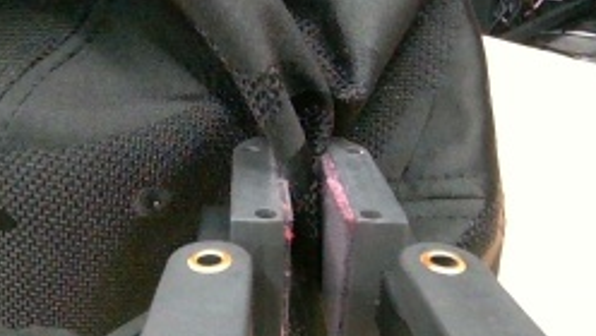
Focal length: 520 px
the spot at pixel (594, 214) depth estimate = 33.2 centimeters
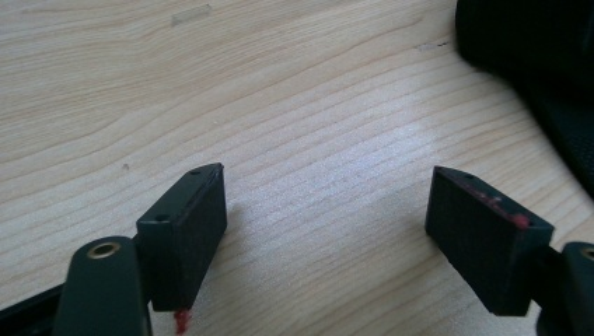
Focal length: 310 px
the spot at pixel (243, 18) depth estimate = 15.9 centimeters
